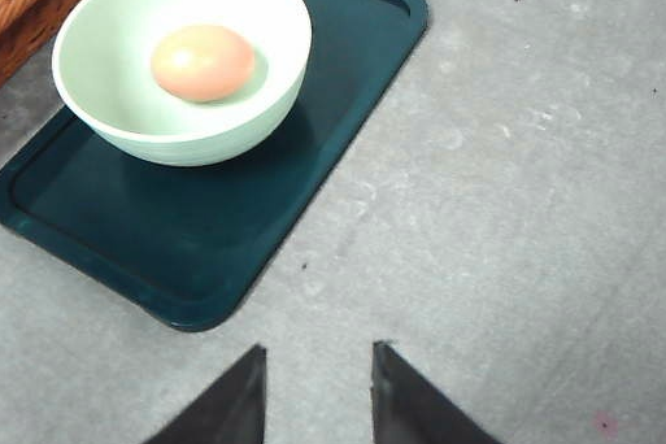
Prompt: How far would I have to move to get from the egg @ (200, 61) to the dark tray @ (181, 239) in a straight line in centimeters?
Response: 10.2

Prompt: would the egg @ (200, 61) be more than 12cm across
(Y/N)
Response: N

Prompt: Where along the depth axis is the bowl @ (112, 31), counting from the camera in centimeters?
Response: 33.8

